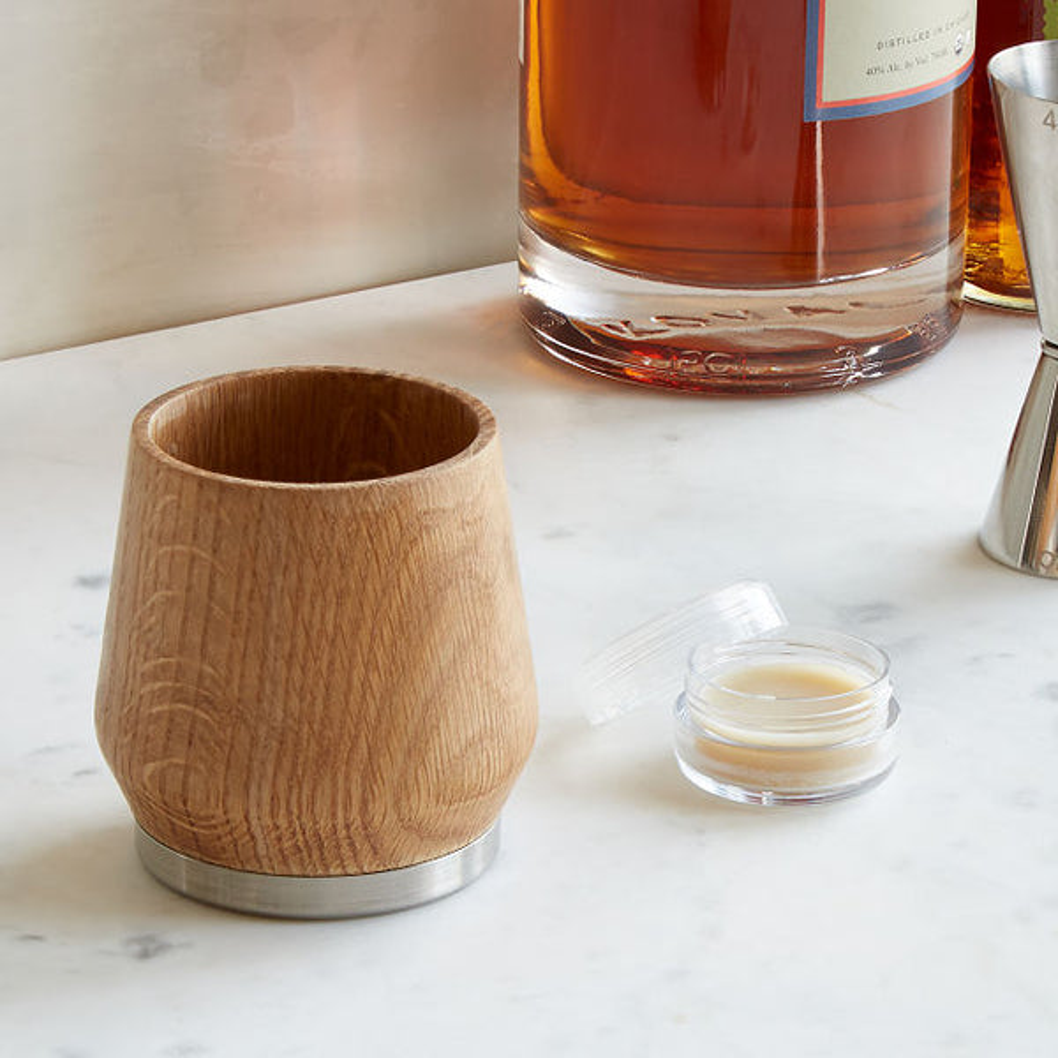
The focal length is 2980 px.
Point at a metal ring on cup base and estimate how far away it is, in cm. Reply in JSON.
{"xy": [316, 887], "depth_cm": 56.8}
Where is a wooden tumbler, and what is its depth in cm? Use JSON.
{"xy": [318, 642], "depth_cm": 53.9}
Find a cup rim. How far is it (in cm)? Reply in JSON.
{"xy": [263, 484], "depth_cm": 53.5}
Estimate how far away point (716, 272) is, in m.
0.84
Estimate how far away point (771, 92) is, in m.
0.81
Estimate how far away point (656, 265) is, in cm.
84.2
